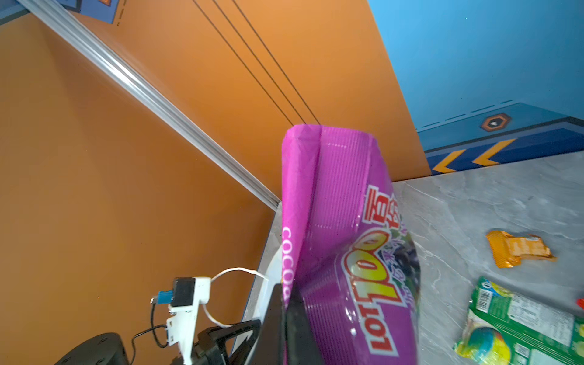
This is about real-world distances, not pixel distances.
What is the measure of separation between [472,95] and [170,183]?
0.800m

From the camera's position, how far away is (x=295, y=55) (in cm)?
44.5

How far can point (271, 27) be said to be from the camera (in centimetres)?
41.5

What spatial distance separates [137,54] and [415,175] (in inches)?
33.29

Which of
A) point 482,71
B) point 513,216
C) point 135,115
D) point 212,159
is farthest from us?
point 212,159

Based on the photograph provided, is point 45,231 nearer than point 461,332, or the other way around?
point 461,332

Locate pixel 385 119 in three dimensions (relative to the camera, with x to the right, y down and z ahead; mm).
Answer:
(244, -130, 498)

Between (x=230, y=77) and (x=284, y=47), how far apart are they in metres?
0.170

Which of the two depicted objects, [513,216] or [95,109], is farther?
[95,109]

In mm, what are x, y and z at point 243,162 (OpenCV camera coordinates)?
(-166, -52, 813)

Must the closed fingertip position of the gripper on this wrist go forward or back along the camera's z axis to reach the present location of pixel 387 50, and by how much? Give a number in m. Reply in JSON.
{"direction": "forward", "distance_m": 0.294}

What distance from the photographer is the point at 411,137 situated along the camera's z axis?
0.514m

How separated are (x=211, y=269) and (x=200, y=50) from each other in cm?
62.5

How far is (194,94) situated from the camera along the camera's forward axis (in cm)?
61.2

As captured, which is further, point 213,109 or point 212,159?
point 212,159

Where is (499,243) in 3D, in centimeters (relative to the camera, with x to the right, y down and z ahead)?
(41.3, 11.9, 39.4)

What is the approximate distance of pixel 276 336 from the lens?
0.210 feet

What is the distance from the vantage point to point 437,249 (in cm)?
46.3

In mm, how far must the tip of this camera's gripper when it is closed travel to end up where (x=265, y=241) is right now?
838

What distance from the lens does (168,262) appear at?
0.620m

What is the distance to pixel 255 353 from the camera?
0.059m

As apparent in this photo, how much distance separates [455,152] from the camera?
1.671 ft

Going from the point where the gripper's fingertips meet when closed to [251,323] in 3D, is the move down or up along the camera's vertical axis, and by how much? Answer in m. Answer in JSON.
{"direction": "down", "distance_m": 0.157}

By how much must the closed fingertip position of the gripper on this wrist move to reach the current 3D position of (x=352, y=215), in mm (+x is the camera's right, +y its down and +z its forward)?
(32, -34, 0)

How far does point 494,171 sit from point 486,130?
100 mm

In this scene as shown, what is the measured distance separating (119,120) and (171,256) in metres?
0.404

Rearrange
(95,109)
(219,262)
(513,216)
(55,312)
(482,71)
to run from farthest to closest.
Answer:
(219,262) > (95,109) > (55,312) > (513,216) > (482,71)
